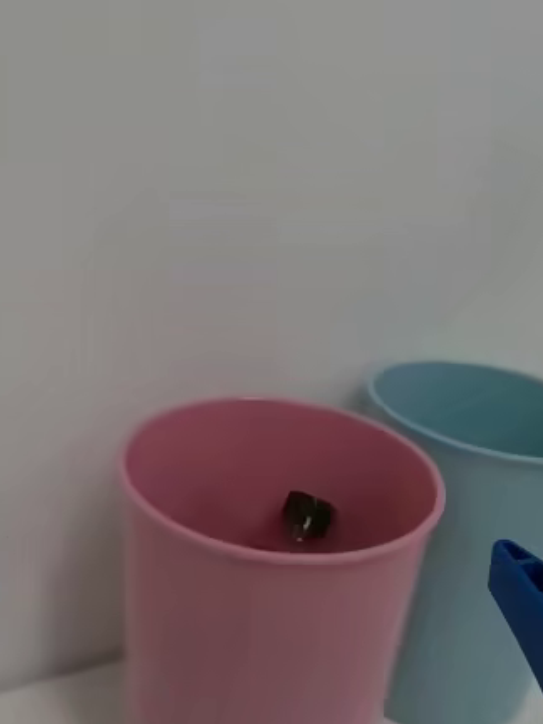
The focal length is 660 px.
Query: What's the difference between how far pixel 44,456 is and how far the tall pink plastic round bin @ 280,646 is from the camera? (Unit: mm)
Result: 121 millimeters.
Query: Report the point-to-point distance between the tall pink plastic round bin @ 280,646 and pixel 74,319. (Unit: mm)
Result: 216 millimeters.
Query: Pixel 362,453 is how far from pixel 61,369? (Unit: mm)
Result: 187 millimeters.
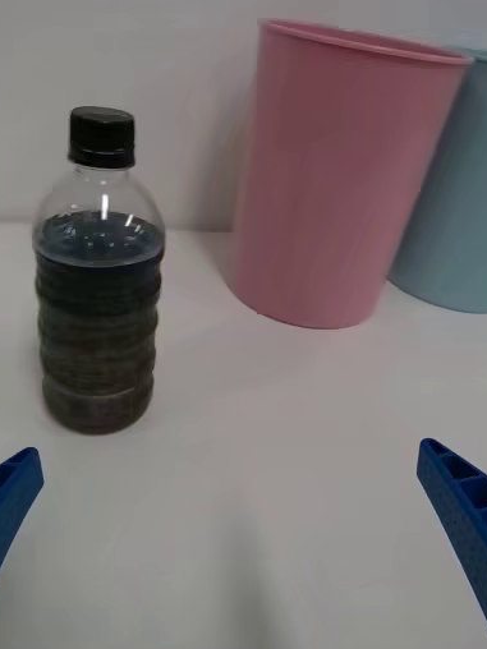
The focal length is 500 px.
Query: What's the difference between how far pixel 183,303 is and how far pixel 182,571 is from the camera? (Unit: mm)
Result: 216 millimeters.
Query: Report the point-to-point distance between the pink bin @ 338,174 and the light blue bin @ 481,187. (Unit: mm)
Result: 157 millimeters.
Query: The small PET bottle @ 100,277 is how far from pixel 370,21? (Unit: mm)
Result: 405 millimeters.
